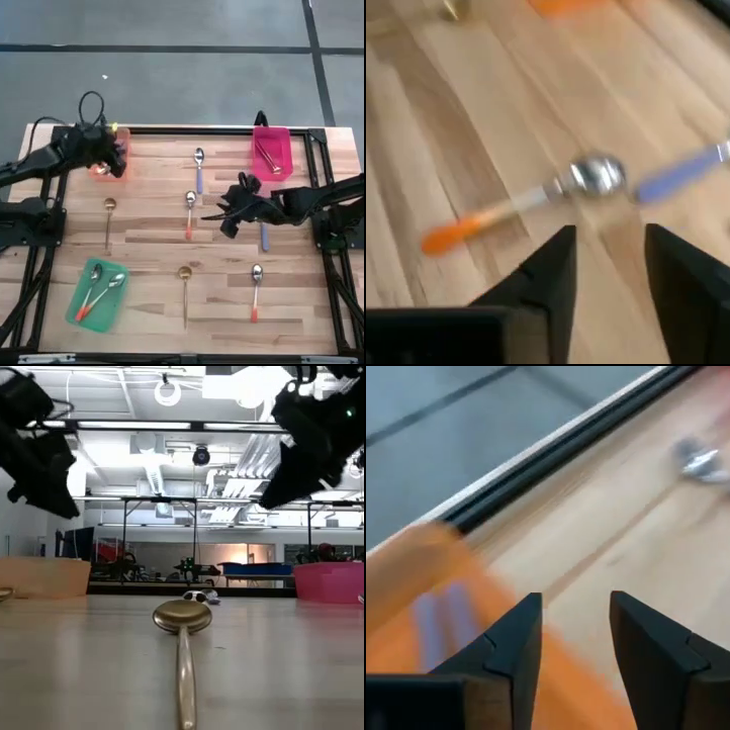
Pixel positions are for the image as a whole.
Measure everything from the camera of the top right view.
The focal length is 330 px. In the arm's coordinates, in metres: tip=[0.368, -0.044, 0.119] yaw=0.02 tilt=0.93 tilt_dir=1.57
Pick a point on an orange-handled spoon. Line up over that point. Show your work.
Orange-handled spoon: pixel (523, 204)
Going straight down, the gripper lands at: (590, 315)
Gap right in the image ≈ -0.052 m
Gap up in the image ≈ 0.081 m
Image right, in the arm's axes = (cos(yaw), sin(yaw)) = (cos(0.02), sin(0.02)) = (1.000, 0.020)
Image up, in the arm's axes = (-sin(yaw), cos(yaw)) = (-0.020, 1.000)
Move = gap right × image right + gap up × image up = -0.052 × (1.000, 0.020) + 0.081 × (-0.020, 1.000) = (-0.054, 0.080) m
Goal = tip + move = (0.368, -0.044) + (-0.054, 0.080) = (0.314, 0.036) m
Distance to move = √((-0.054)² + 0.080²) = 0.097 m
Lined up to begin with (within 0.02 m)? 0.097 ≥ 0.02, so no
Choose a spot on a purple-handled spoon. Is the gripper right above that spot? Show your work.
Purple-handled spoon: pixel (707, 158)
Going straight down, the gripper lands at: (590, 315)
Gap right in the image ≈ 0.105 m
Gap up in the image ≈ 0.132 m
Image right, in the arm's axes = (cos(yaw), sin(yaw)) = (cos(0.02), sin(0.02)) = (1.000, 0.020)
Image up, in the arm's axes = (-sin(yaw), cos(yaw)) = (-0.020, 1.000)
Move = gap right × image right + gap up × image up = 0.105 × (1.000, 0.020) + 0.132 × (-0.020, 1.000) = (0.102, 0.134) m
Goal = tip + move = (0.368, -0.044) + (0.102, 0.134) = (0.470, 0.090) m
Distance to move = √(0.102² + 0.134²) = 0.168 m
Lined up (within 0.02 m)? 0.168 ≥ 0.02, so no
